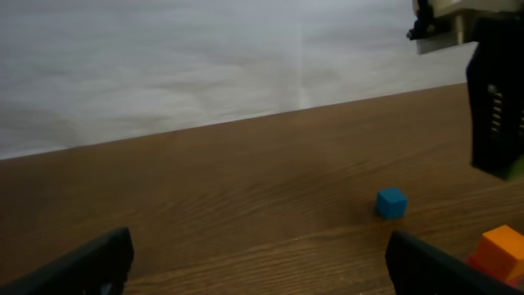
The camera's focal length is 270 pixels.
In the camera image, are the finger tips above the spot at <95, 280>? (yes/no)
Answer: Yes.
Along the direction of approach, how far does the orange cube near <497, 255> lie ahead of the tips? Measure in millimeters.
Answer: 103 millimeters in the pointing direction.
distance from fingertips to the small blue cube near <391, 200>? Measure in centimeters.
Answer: Distance is 28.7 centimeters.
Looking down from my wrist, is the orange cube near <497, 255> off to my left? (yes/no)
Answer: no
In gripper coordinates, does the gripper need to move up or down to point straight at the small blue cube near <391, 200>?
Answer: Go down.
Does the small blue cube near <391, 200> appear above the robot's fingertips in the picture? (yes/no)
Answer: Yes.
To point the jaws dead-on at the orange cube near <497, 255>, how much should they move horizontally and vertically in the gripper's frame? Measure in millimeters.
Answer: It's 200 millimeters right and 108 millimeters down.
